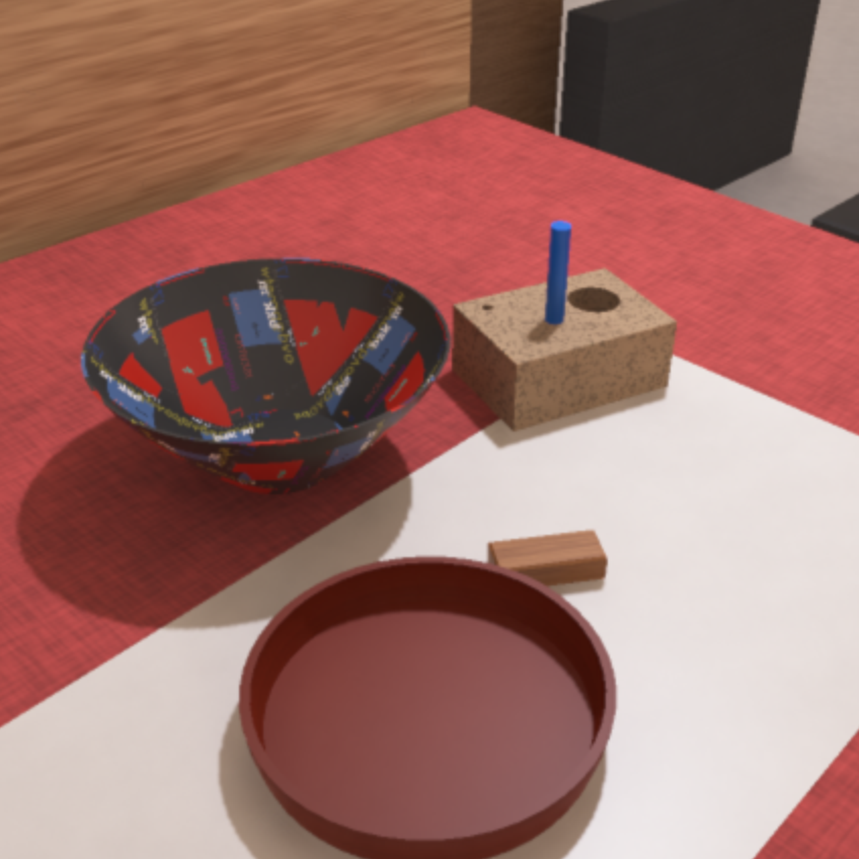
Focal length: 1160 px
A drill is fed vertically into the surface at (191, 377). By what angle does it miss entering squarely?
49°
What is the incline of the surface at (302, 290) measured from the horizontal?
55°
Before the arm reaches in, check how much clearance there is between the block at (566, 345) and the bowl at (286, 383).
1.7 in
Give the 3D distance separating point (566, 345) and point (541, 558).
5.8 in
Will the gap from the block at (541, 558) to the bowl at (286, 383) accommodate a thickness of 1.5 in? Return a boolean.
True
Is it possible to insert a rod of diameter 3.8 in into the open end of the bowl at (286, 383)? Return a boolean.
True
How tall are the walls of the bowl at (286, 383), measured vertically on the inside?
2.6 in
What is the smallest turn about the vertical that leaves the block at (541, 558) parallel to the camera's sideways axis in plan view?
10°
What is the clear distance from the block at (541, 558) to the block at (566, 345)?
4.1 in
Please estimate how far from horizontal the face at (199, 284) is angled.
61°
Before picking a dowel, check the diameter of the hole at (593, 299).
1.2 in
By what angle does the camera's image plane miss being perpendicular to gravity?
55°
